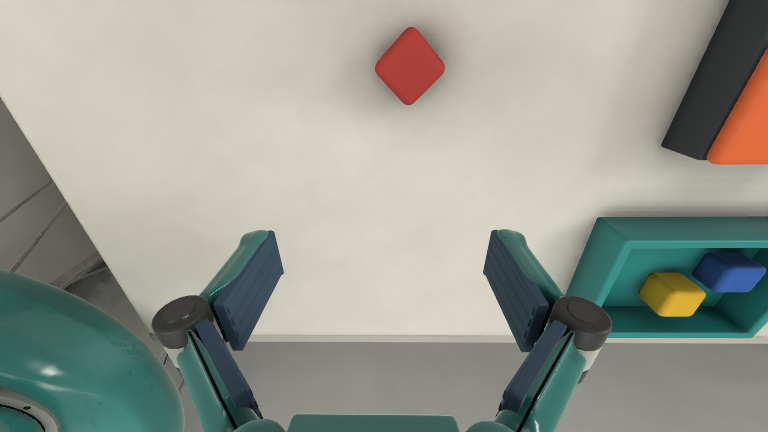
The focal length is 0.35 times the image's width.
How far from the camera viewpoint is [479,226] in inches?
12.43

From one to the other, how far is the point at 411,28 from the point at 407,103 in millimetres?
48

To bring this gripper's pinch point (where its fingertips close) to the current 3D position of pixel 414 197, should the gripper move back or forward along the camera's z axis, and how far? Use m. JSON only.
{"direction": "forward", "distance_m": 0.164}

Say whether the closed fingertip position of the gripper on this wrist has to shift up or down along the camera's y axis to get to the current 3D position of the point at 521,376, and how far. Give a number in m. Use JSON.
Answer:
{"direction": "down", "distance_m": 0.023}

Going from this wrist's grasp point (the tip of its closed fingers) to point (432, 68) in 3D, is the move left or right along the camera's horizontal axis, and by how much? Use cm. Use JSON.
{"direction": "right", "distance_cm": 3.5}

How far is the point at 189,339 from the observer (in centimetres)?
8.2

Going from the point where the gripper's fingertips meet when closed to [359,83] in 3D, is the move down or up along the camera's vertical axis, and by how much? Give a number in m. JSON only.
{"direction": "up", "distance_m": 0.129}

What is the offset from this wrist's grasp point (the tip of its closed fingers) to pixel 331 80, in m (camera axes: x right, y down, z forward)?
(-0.044, -0.131, 0.109)

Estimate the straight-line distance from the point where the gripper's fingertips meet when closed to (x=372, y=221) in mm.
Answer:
180

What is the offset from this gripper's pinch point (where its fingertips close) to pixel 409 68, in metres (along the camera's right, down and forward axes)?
(0.019, -0.122, 0.072)

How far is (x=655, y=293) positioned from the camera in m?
0.33

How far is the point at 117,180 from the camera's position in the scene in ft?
0.96

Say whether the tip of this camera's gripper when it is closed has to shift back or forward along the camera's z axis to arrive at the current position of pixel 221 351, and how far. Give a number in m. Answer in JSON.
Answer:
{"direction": "back", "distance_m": 0.058}

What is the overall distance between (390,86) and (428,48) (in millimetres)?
36

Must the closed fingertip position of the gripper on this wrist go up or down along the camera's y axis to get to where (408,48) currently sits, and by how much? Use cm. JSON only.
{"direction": "up", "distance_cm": 13.3}

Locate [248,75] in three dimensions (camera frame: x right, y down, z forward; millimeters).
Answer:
(-114, -118, 244)

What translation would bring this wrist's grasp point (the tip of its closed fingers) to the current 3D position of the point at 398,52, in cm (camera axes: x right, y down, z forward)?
(1.1, -13.1, 6.7)

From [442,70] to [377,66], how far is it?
1.85 inches

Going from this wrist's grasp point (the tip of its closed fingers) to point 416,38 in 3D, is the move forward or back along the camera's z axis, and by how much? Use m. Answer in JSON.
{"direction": "forward", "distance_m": 0.063}

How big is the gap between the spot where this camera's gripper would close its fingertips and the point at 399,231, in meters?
0.19
